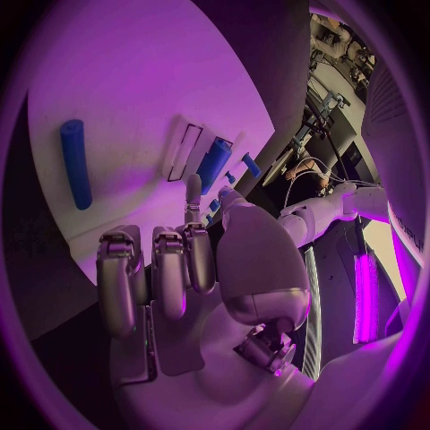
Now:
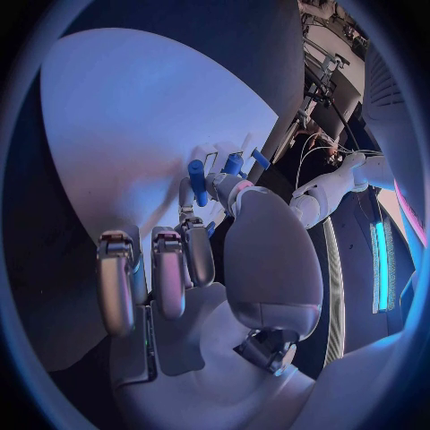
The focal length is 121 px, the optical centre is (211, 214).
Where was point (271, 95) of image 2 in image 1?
[271, 101]
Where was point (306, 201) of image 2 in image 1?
[294, 220]
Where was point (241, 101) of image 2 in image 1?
[238, 87]
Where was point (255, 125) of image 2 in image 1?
[250, 126]
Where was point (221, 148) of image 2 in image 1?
[208, 127]
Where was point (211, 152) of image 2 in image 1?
[195, 125]
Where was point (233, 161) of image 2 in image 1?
[220, 147]
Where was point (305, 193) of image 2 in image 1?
[293, 213]
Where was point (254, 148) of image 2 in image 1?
[247, 152]
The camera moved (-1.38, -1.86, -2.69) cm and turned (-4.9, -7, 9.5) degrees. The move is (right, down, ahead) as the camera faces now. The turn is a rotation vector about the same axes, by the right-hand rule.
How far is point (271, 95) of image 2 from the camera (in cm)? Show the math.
In image 1: (271, 101)
Lens distortion: too large to triangulate
Depth ≈ 16.5 cm
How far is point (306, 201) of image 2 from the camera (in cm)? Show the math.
In image 1: (294, 220)
Lens distortion: too large to triangulate
Depth ≈ 29.2 cm
